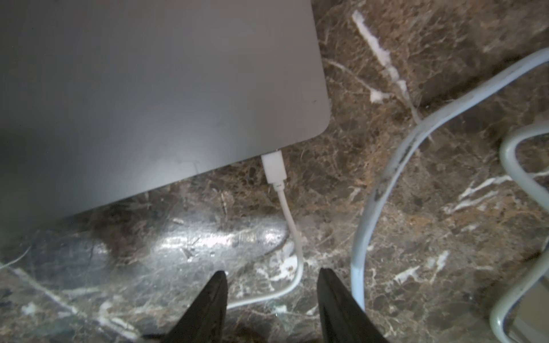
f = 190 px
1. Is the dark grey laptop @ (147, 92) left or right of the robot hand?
The answer is left.
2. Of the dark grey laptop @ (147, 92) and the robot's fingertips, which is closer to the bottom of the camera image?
The robot's fingertips are nearer the bottom of the camera image than the dark grey laptop @ (147, 92).
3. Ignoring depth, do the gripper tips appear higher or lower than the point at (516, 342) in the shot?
In the shot, the gripper tips appear higher than the point at (516, 342).
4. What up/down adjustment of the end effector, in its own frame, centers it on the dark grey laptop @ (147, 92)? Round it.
Move 0.08 m up.
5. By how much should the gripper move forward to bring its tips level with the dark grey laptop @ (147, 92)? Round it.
0.03 m in the pointing direction.
